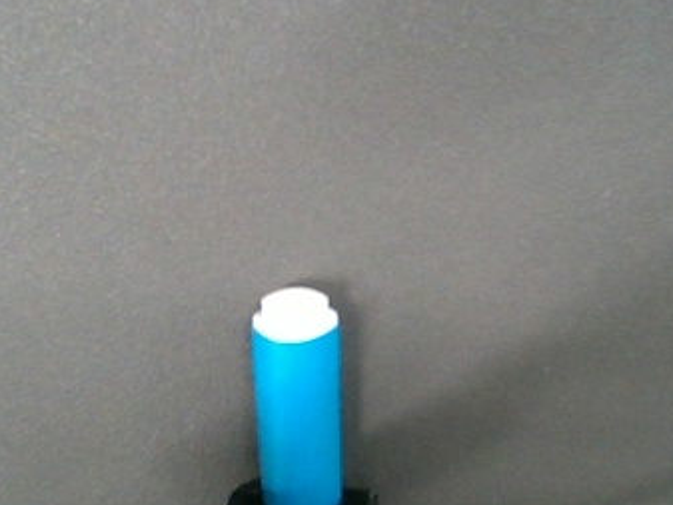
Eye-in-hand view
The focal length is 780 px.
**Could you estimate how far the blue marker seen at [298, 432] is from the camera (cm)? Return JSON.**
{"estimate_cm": 13.4}

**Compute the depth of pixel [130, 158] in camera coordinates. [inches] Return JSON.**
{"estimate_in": 5.3}

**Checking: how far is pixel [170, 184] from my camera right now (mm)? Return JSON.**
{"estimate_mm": 135}

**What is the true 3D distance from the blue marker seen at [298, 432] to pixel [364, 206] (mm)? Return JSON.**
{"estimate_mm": 41}

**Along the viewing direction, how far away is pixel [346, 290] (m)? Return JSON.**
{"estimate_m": 0.141}

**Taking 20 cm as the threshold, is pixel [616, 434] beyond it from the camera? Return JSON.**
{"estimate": false}

